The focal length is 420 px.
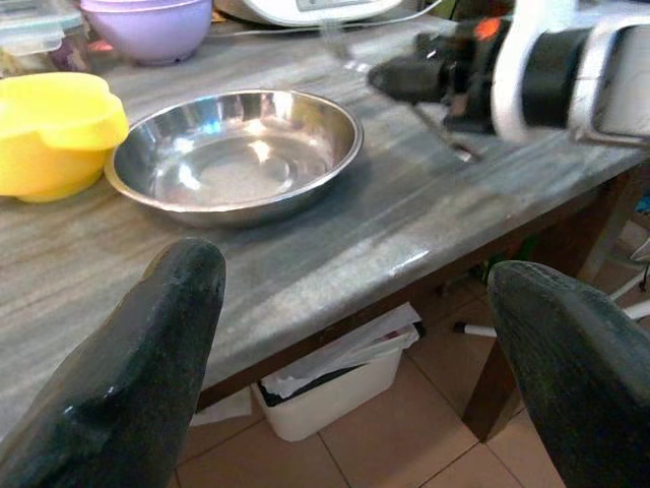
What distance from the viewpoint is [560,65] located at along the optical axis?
0.180 meters

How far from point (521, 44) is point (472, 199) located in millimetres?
92

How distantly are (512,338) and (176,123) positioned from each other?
27.4cm

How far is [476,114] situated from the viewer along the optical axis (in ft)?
0.734

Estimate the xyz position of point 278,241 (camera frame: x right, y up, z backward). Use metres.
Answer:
(-0.025, 0.000, -0.232)

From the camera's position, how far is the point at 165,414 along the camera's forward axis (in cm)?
6.7

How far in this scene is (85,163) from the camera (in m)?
0.251

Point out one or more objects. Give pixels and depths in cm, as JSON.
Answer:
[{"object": "white bin", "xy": [335, 382], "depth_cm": 72.0}]

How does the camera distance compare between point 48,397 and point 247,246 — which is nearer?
point 48,397

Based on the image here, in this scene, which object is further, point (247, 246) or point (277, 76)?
point (277, 76)

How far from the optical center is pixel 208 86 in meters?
0.399

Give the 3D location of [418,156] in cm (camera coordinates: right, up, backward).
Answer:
(6.7, 6.0, -28.9)

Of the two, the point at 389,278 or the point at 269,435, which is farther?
the point at 269,435

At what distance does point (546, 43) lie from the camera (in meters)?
0.185

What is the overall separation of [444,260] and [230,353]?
12.5cm

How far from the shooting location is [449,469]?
79.4 centimetres

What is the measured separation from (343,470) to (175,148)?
744 mm

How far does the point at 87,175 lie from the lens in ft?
0.859
